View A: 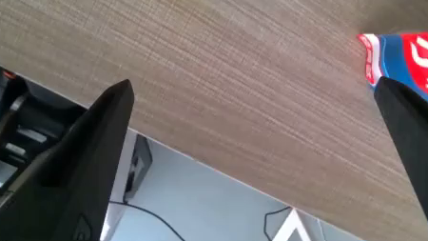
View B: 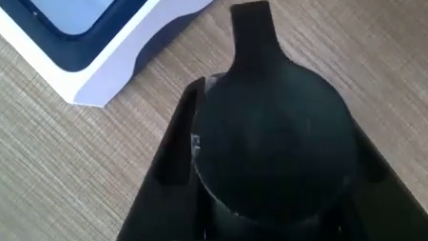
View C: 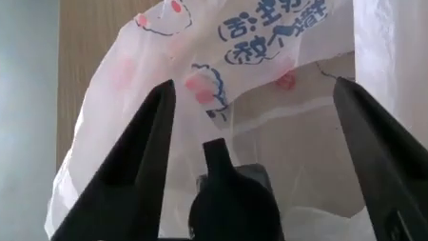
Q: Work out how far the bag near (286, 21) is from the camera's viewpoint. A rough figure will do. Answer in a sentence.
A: The camera is separated from the bag near (286, 21) by 27 cm.
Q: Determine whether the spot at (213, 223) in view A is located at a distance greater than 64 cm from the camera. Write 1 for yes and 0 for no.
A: 1
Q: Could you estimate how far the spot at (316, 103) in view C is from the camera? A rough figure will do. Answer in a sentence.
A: From where the picture was taken, the spot at (316, 103) in view C is about 26 cm away.
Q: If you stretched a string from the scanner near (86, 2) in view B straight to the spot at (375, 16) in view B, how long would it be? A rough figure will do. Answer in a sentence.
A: The actual distance between the scanner near (86, 2) in view B and the spot at (375, 16) in view B is close to 16 cm.
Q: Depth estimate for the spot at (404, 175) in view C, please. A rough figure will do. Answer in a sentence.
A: The scene depth at the spot at (404, 175) in view C is 8 cm.
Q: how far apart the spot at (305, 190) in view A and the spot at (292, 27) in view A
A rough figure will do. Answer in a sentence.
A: The distance separating the spot at (305, 190) in view A and the spot at (292, 27) in view A is roughly 15 cm.
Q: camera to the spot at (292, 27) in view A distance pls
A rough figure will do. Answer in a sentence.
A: The estimated depth of the spot at (292, 27) in view A from the camera is 25 cm.
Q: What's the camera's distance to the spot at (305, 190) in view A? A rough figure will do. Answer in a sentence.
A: The spot at (305, 190) in view A is at a depth of 30 cm.
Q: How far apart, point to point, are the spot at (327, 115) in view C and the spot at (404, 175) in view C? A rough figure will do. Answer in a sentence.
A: Measured point to point, the spot at (327, 115) in view C and the spot at (404, 175) in view C are 19 cm apart.
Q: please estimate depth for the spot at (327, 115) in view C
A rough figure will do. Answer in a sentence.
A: The scene depth at the spot at (327, 115) in view C is 25 cm.
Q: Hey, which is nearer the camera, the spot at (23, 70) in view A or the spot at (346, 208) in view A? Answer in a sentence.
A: Measured from the camera, the closer of the spot at (23, 70) in view A and the spot at (346, 208) in view A is the spot at (23, 70) in view A.
